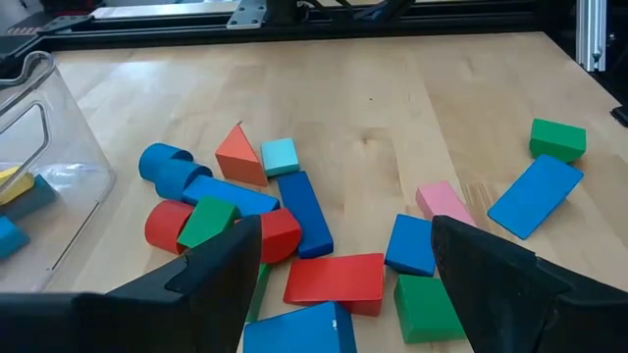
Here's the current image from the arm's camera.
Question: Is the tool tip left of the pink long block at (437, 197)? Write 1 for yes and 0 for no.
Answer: 1

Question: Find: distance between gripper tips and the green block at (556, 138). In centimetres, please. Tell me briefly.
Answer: The green block at (556, 138) lies roughly 24.1 cm from the fingertips.

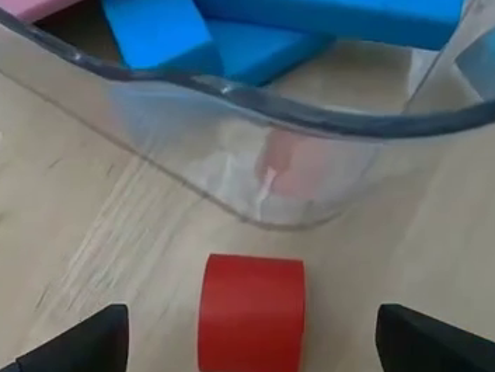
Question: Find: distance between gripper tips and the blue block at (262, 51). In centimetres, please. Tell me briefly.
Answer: The blue block at (262, 51) lies roughly 8.5 cm from the fingertips.

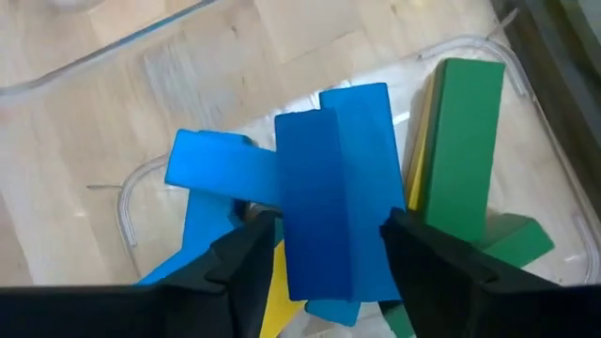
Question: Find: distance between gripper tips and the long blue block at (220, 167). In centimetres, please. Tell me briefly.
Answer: The long blue block at (220, 167) lies roughly 5.7 cm from the fingertips.

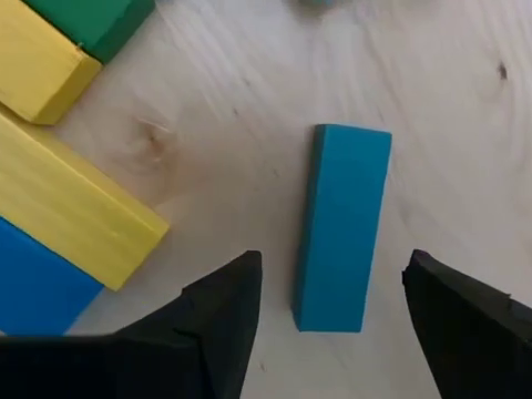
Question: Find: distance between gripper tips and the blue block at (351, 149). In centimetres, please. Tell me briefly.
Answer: The blue block at (351, 149) lies roughly 3.7 cm from the fingertips.

